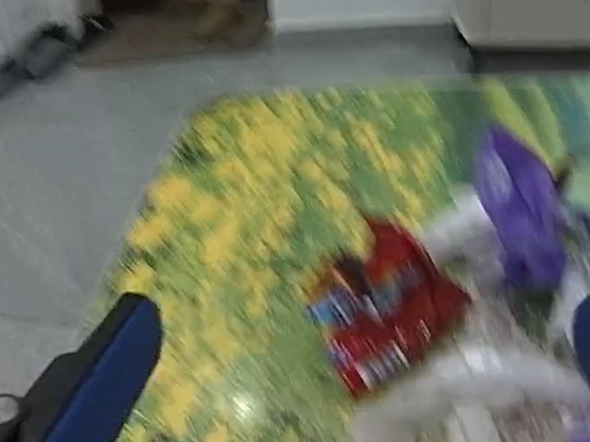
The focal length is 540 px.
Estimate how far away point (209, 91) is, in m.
1.59
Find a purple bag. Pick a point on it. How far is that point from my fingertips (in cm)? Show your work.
Where the fingertips would meet: pixel (368, 285), depth ≈ 13.1 cm
Purple bag: pixel (515, 184), depth ≈ 25.5 cm
Ahead = object depth - fingertip depth = 25.5 - 13.1 = 12.4 cm
Right of the fingertips ≈ 7.1 cm
Down from the fingertips ≈ -1.6 cm
Total distance = √(ahead² + right² + down²) = √(12.4² + 7.1² + (-1.6)²) = 14.4 cm
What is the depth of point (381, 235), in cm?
23.2
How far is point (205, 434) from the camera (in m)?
0.22
